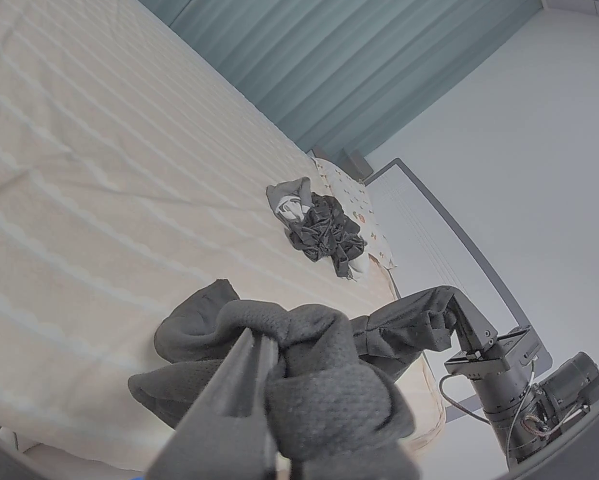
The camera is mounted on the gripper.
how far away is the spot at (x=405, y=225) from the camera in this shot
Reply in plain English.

Estimated at 1.38 metres.

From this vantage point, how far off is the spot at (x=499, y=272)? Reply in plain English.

0.93 metres or so.

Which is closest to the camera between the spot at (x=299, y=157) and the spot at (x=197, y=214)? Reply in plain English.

The spot at (x=197, y=214) is closest.

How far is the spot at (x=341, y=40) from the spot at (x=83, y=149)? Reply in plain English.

It comes to 1.66 metres.

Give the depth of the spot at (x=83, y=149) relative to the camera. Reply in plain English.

Depth: 0.28 metres.

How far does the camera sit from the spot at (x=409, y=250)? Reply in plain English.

1.29 metres.

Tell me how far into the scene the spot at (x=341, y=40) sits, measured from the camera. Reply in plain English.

The camera is 1.30 metres from the spot at (x=341, y=40).

